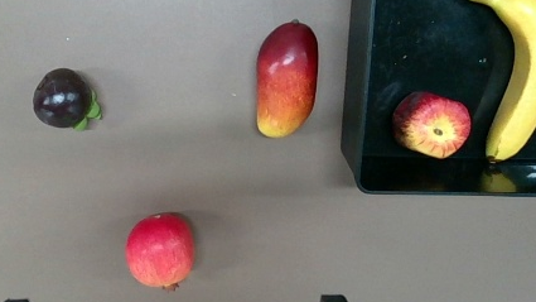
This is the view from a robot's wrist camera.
Prompt: In this image, is the red pomegranate narrower than 3 centimetres?
Response: No.

Prompt: From where this photo was taken, how far away is the banana in centimeters?
Response: 50.8 centimetres.

Prompt: Can you estimate how wide the dark purple fruit actually is in centimeters?
Response: 6.0 centimetres.

Prompt: What's the range from the camera to the apple in centimeters?
Response: 48.3 centimetres.

Prompt: distance camera the red pomegranate
Give it in centimeters.
Response: 51.0 centimetres.

Prompt: From where this photo was taken, how far away is the red-yellow mango in centimeters?
Response: 48.7 centimetres.

Prompt: Determine the physical width of the red-yellow mango. Give it in centimeters.
Response: 6.1 centimetres.

